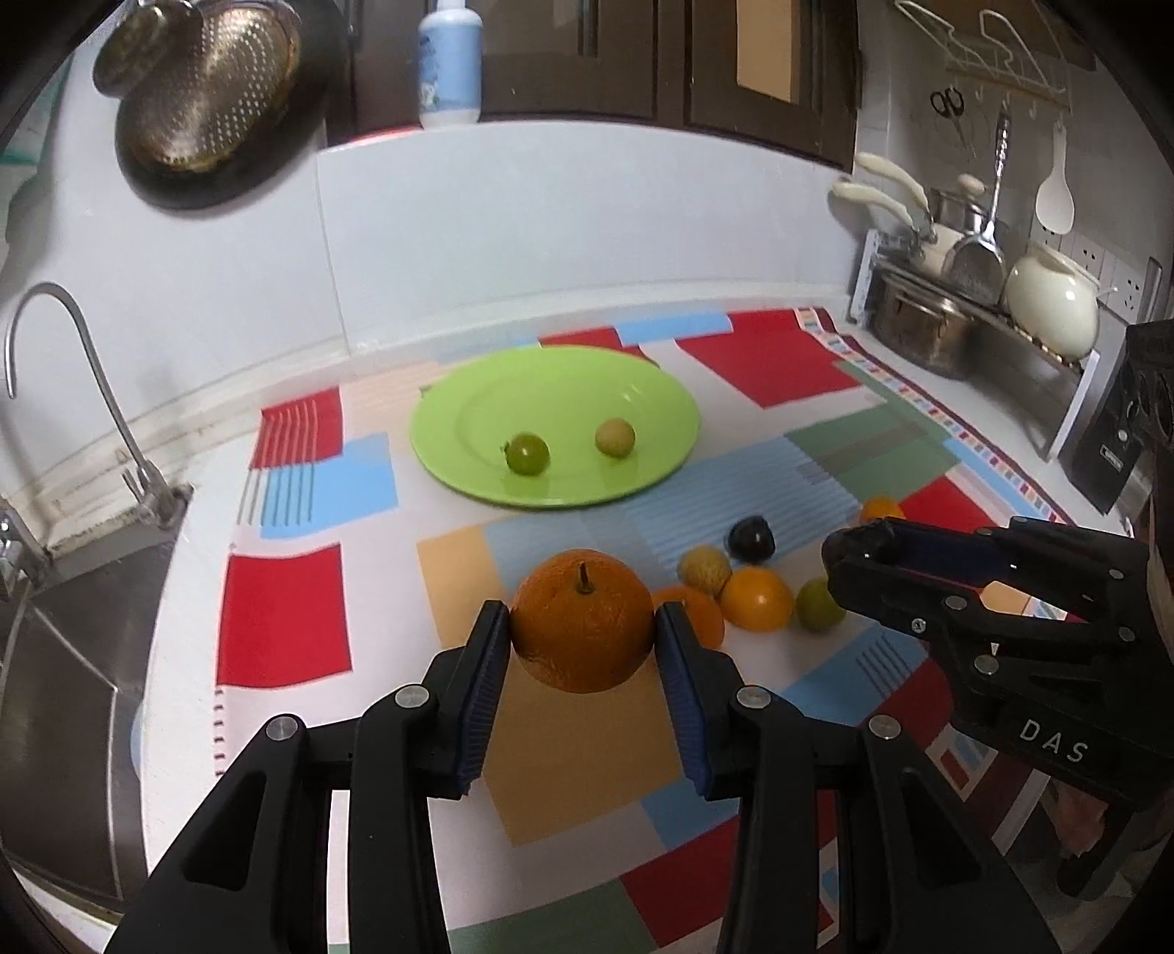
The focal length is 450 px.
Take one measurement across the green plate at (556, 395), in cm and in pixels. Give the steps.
Real span ≈ 21.4 cm
Opposite edges: (410, 430), (699, 423)
Apparent span = √((699 − 410)² + (430 − 423)²) = 289 px
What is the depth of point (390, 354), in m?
0.390
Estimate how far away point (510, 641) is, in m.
0.118
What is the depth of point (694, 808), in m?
0.151
